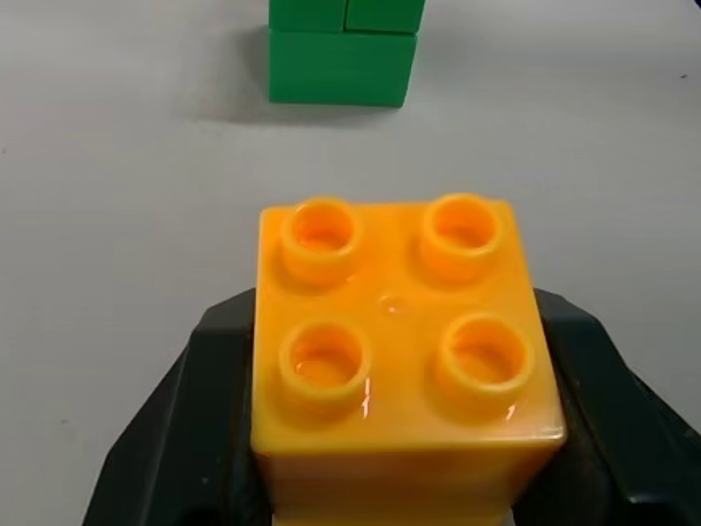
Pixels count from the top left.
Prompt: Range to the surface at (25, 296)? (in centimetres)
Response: around 10.4 cm

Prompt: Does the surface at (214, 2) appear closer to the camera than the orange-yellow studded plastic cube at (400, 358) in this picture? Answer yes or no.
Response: no

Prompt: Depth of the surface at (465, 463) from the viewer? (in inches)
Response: around 2.7 in

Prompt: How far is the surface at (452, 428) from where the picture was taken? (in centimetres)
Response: around 6.6 cm

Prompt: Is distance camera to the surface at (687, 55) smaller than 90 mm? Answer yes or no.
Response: no

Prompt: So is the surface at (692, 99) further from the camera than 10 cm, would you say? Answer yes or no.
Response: yes

